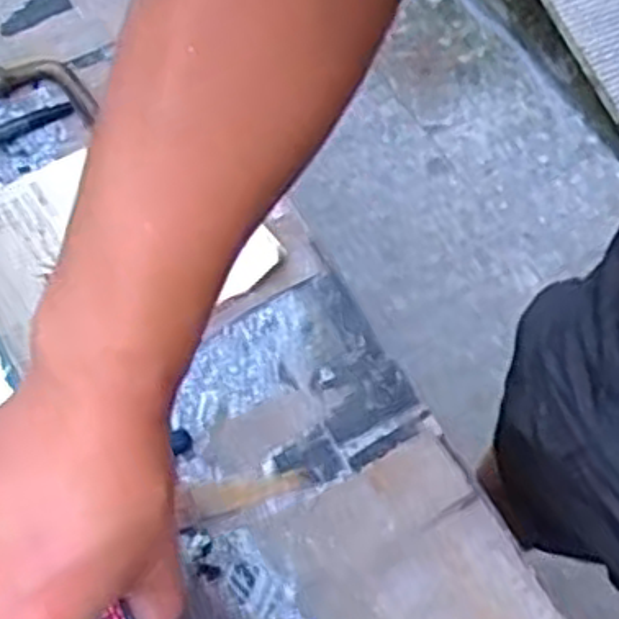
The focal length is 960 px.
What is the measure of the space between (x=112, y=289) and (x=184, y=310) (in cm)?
3.0

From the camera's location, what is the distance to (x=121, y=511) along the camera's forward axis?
38.7 cm

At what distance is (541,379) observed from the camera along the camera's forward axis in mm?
760

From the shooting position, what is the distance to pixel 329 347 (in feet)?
2.22

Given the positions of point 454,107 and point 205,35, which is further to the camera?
point 454,107

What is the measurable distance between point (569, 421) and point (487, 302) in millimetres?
801

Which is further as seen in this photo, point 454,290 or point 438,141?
point 438,141

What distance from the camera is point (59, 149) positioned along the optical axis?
75.1cm

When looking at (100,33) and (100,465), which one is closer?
(100,465)

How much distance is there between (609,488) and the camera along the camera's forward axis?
2.311 feet

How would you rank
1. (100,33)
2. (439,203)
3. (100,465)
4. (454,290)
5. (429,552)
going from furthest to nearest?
(439,203) → (454,290) → (100,33) → (429,552) → (100,465)

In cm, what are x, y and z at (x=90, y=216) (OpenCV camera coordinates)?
(-8.7, -3.7, 37.5)

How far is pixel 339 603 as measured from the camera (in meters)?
0.61

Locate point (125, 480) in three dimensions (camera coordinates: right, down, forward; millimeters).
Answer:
(-74, 68, 387)

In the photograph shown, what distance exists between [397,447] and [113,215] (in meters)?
0.34

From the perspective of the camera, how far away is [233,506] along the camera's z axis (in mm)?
639

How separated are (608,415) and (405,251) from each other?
0.99 m

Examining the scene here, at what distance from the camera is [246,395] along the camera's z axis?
26.46 inches

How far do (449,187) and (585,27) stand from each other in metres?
0.38

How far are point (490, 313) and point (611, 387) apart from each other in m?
0.86

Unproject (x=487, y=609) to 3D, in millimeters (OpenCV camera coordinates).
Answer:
(108, 183, 608)

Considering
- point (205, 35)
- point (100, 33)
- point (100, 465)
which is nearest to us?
point (205, 35)

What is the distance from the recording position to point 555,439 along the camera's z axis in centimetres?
74.4
